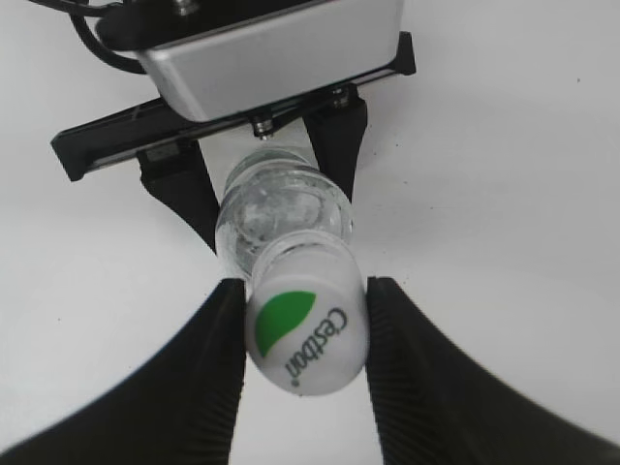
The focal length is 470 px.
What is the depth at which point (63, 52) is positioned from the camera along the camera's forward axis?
264mm

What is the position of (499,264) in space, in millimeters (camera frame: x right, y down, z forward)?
(129, 35, 331)

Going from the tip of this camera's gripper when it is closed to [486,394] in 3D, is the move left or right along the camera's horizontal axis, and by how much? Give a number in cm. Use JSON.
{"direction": "right", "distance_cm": 2.7}

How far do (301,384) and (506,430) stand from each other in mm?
59

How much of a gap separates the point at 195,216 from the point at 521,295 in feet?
0.793

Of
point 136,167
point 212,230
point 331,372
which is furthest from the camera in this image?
point 136,167

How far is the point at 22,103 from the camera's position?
266 mm

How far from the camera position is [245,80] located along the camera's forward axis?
129mm

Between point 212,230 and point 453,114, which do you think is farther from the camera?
point 453,114

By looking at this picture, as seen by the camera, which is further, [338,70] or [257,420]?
[257,420]

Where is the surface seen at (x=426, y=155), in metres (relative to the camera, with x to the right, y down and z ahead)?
(0.074, -0.038, 0.307)

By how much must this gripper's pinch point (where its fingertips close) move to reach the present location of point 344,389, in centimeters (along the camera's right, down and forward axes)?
(2.3, 9.6, 21.1)

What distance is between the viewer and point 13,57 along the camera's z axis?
260mm

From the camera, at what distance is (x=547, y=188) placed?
1.064 feet

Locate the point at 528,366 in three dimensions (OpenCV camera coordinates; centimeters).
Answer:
(15.8, 11.1, 35.1)

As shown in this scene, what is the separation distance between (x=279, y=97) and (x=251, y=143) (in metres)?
0.154

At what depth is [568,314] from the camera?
1.137 feet

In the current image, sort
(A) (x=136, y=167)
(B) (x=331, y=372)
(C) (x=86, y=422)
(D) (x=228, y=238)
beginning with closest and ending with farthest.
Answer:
(C) (x=86, y=422) < (B) (x=331, y=372) < (D) (x=228, y=238) < (A) (x=136, y=167)

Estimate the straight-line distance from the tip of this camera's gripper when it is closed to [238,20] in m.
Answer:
0.077

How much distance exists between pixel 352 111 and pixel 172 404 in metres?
0.163

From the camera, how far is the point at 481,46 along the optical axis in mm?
298

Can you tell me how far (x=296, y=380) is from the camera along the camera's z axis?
0.368 feet

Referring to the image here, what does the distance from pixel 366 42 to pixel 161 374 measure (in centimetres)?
10.1

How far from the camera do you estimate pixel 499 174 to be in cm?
31.7

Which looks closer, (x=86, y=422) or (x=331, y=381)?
(x=86, y=422)

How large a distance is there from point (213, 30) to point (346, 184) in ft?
0.400

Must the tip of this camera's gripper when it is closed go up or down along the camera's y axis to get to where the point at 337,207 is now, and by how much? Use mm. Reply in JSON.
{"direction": "up", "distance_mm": 28}
